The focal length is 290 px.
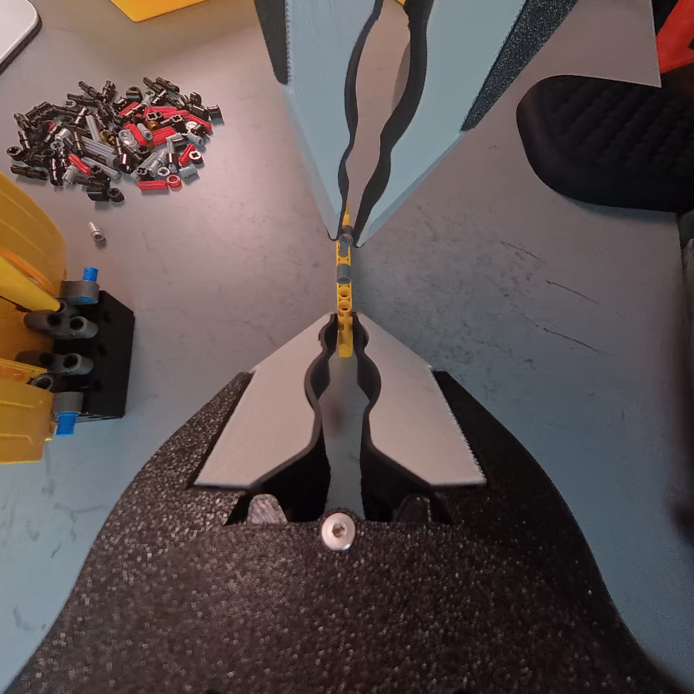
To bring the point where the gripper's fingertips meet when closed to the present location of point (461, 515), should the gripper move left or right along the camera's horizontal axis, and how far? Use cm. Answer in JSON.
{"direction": "right", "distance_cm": 2.3}

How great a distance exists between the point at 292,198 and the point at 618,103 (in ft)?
0.94

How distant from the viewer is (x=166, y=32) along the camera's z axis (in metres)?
0.23

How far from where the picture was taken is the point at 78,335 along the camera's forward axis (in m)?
0.12

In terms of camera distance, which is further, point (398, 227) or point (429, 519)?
point (398, 227)

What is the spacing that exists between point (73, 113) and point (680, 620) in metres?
0.45

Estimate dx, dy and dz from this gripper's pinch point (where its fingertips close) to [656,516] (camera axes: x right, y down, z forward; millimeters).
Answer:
(168, 106, 5)

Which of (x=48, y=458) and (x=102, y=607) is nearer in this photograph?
(x=102, y=607)

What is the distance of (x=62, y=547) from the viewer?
0.402 ft

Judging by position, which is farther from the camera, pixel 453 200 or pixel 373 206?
pixel 453 200

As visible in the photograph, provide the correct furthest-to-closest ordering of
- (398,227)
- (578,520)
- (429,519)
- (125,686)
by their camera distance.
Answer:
(398,227)
(578,520)
(429,519)
(125,686)

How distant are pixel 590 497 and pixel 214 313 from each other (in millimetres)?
229

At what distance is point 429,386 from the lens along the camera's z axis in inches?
3.59

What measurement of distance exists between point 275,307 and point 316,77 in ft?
0.34

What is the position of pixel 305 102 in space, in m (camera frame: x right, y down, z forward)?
(-0.014, -0.080, 0.095)

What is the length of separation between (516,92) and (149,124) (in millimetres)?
305

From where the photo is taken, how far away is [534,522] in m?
0.06

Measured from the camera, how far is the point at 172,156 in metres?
0.19

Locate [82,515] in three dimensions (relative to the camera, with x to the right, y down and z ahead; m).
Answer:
(-0.115, 0.073, 0.127)

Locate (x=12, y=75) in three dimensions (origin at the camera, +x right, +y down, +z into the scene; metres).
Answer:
(-0.227, -0.184, 0.197)

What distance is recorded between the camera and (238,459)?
69 millimetres

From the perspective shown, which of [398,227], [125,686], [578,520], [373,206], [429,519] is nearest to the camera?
[125,686]

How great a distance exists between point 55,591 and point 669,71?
9.743ft

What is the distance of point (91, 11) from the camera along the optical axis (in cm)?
22.8

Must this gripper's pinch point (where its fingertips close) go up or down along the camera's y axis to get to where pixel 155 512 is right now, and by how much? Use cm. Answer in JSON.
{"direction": "down", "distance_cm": 4.7}

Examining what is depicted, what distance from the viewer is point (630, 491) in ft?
0.53

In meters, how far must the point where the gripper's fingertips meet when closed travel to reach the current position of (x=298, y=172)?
0.12
